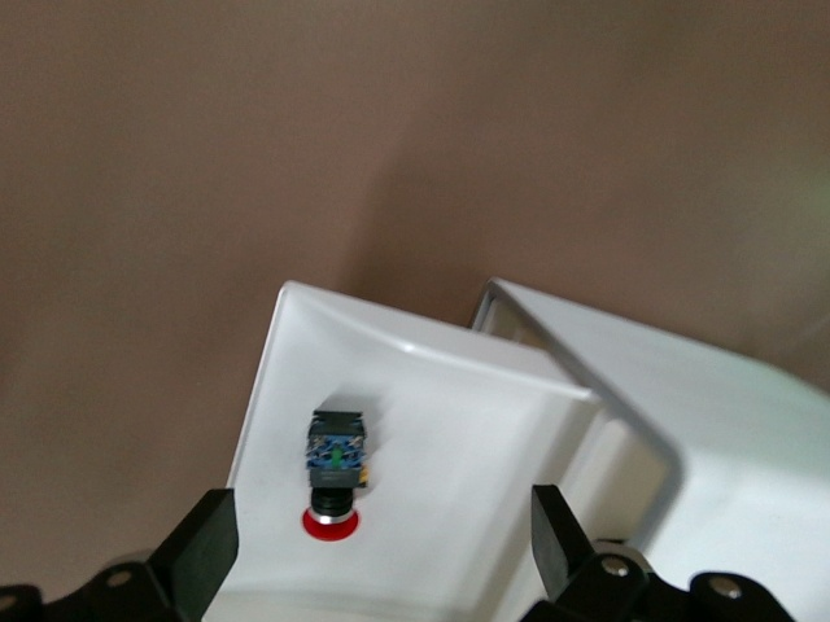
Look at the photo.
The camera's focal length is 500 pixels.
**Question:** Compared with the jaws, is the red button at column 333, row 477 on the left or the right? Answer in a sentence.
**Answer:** To bring the tool in line with the red button at column 333, row 477, nudge it left.

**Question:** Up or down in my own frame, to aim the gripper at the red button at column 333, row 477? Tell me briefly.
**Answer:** Go down.

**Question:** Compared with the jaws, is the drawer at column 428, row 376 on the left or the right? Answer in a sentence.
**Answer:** To bring the tool in line with the drawer at column 428, row 376, nudge it right.

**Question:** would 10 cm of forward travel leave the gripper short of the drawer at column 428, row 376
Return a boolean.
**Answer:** true

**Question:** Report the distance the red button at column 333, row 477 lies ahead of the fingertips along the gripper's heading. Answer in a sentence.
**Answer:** Projected onto the approach axis, the distance from the fingertips to the red button at column 333, row 477 comes to 15.1 cm.

